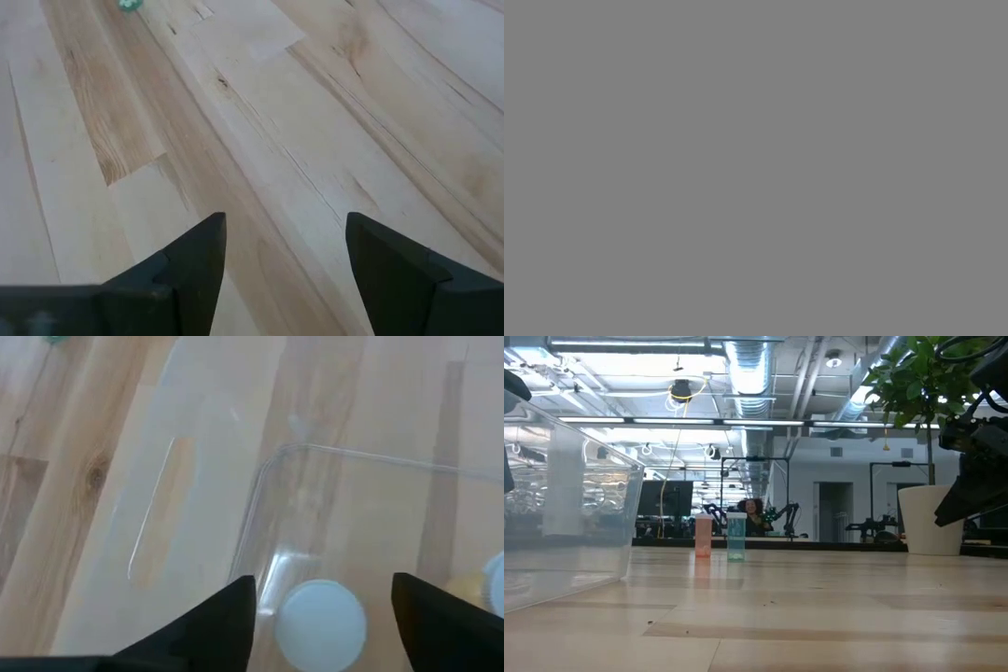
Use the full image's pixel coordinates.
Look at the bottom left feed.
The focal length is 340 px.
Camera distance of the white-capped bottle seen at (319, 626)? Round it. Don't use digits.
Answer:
Ten centimetres
